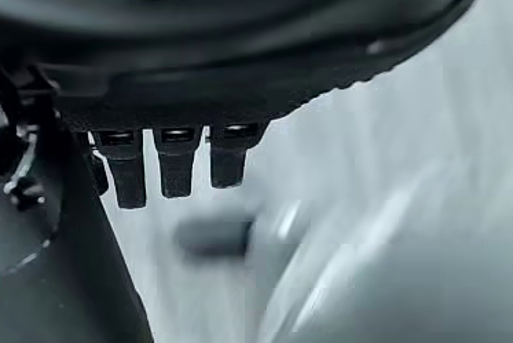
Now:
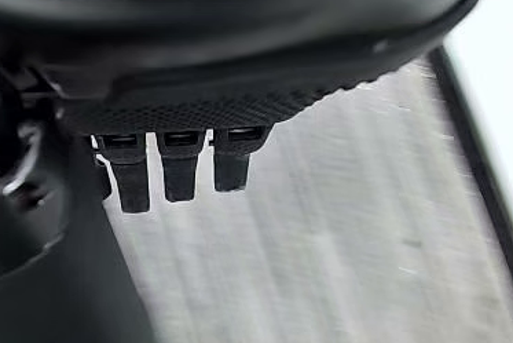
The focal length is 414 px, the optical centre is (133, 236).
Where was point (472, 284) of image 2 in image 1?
out of view
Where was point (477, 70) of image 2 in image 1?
out of view
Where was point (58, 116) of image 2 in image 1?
on the gripper
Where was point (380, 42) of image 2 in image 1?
on the gripper
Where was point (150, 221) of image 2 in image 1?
[317, 104]
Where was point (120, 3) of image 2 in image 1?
on the gripper
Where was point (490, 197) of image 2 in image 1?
out of view
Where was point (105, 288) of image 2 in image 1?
on the gripper
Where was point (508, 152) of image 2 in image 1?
out of view
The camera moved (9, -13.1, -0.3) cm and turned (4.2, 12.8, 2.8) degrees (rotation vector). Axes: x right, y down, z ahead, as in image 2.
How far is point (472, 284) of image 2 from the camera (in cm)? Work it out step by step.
Match in image 1: out of view, so can't triangulate
Depth: about 65.0 cm
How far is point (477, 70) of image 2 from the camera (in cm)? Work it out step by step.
Match in image 1: out of view, so can't triangulate
Depth: about 64.7 cm
